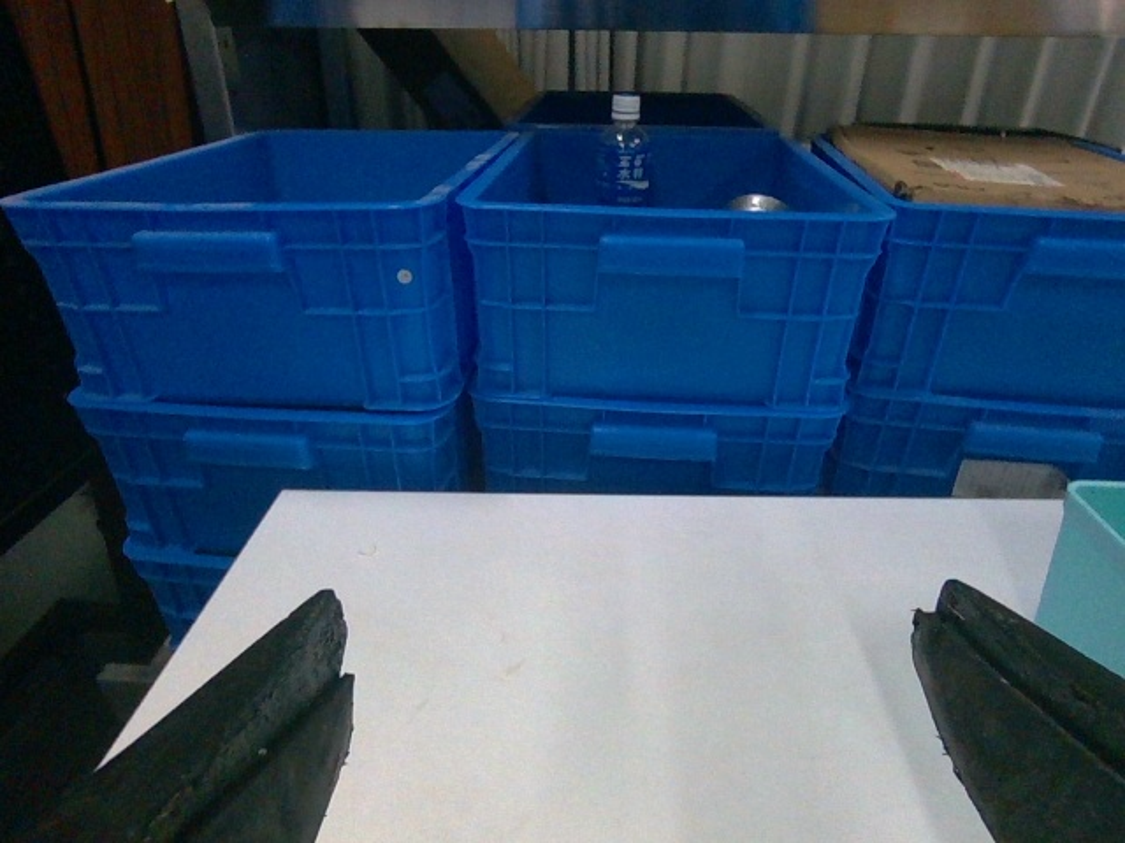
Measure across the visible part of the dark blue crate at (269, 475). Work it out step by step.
Real span: about 30.5 cm
Endpoints: (111, 471), (466, 481)
Span in pixels = sqrt((466 - 111)^2 + (481 - 471)^2) = 355 px
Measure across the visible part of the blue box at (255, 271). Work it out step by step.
Real span: about 31.4 cm
Endpoints: (43, 271), (470, 271)
Span in pixels = 470 - 43 = 427 px
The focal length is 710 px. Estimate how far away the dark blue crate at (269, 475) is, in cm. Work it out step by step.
Distance = focal length * real span / span in pixels = 710 * 30.5 / 355 = 61.0 cm
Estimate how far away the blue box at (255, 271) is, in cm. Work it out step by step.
Distance = focal length * real span / span in pixels = 710 * 31.4 / 427 = 52.2 cm
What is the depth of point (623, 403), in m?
0.59
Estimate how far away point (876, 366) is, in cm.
60.3
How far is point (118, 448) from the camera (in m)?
0.60
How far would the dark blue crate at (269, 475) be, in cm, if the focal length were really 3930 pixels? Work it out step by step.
Distance = focal length * real span / span in pixels = 3930 * 30.5 / 355 = 337.6 cm
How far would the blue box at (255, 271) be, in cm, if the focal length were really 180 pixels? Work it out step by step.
Distance = focal length * real span / span in pixels = 180 * 31.4 / 427 = 13.2 cm
